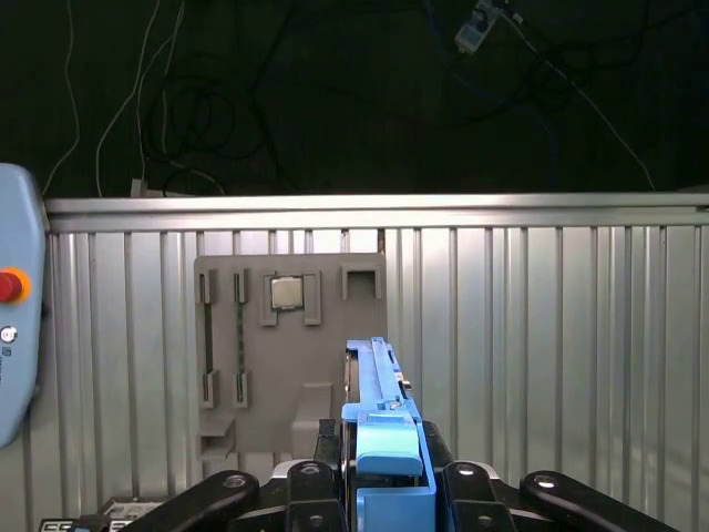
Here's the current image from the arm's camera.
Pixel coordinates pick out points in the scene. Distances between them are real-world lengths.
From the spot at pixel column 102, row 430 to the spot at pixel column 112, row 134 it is 43 inches.
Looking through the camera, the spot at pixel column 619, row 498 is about 20 inches away.
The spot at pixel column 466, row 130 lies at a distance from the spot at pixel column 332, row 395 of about 42 inches.
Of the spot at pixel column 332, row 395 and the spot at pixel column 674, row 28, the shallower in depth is the spot at pixel column 332, row 395.
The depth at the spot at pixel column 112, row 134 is 51 inches.
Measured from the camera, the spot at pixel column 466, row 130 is 52 inches away.
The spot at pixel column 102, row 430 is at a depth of 19 inches.
